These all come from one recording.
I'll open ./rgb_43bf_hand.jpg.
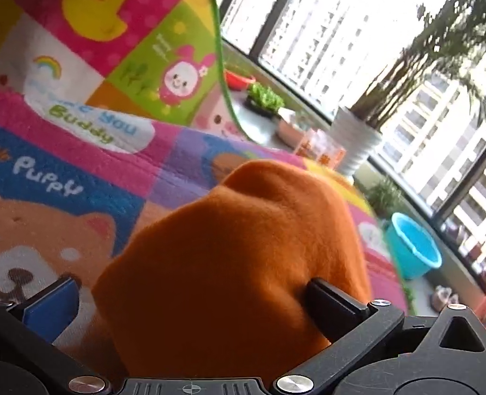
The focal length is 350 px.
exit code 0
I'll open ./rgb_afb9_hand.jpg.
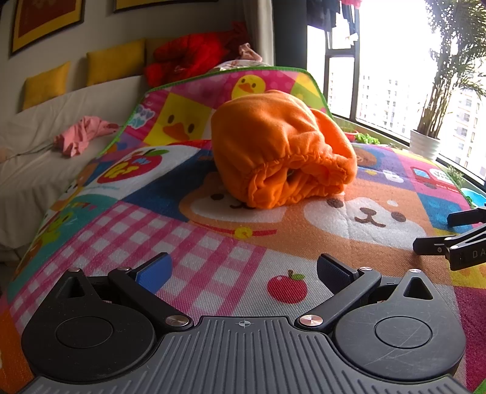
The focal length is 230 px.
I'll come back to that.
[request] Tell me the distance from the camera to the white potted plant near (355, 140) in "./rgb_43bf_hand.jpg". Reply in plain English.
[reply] As far as I can tell, the white potted plant near (355, 140) in "./rgb_43bf_hand.jpg" is 1.78 meters from the camera.
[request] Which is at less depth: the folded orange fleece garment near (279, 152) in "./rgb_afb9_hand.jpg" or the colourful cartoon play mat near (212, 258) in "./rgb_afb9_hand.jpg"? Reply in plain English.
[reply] For the folded orange fleece garment near (279, 152) in "./rgb_afb9_hand.jpg" versus the colourful cartoon play mat near (212, 258) in "./rgb_afb9_hand.jpg", closer to the camera is the colourful cartoon play mat.
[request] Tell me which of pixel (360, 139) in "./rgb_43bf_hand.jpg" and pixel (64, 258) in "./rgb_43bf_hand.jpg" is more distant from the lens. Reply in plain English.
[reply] Of pixel (360, 139) in "./rgb_43bf_hand.jpg" and pixel (64, 258) in "./rgb_43bf_hand.jpg", the one farther from the camera is pixel (360, 139) in "./rgb_43bf_hand.jpg".
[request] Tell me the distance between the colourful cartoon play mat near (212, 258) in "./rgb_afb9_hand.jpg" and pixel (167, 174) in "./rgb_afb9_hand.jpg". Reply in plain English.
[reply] The 3D distance between the colourful cartoon play mat near (212, 258) in "./rgb_afb9_hand.jpg" and pixel (167, 174) in "./rgb_afb9_hand.jpg" comes to 0.19 meters.
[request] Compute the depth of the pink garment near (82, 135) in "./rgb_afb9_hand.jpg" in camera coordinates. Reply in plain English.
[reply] Relative to the camera, the pink garment near (82, 135) in "./rgb_afb9_hand.jpg" sits at a depth of 0.75 meters.
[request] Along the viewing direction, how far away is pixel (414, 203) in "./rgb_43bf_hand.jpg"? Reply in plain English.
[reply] The distance between the lens and pixel (414, 203) in "./rgb_43bf_hand.jpg" is 1.91 meters.
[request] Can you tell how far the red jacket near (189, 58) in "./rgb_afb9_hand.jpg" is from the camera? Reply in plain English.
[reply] Measured from the camera, the red jacket near (189, 58) in "./rgb_afb9_hand.jpg" is 0.92 meters away.
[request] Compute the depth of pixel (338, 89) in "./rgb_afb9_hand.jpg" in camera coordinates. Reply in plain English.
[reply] Pixel (338, 89) in "./rgb_afb9_hand.jpg" is at a depth of 2.82 meters.
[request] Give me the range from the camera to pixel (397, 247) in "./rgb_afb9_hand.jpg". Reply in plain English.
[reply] Pixel (397, 247) in "./rgb_afb9_hand.jpg" lies at roughly 0.19 meters from the camera.
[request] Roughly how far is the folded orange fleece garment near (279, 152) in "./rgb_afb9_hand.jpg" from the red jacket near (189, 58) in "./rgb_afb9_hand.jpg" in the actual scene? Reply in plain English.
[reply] The actual distance between the folded orange fleece garment near (279, 152) in "./rgb_afb9_hand.jpg" and the red jacket near (189, 58) in "./rgb_afb9_hand.jpg" is close to 1.00 meters.
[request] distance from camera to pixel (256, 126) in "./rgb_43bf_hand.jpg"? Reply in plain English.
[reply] The distance between the lens and pixel (256, 126) in "./rgb_43bf_hand.jpg" is 2.22 meters.
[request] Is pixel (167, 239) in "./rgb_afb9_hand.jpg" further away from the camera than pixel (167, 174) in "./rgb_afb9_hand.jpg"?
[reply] No.
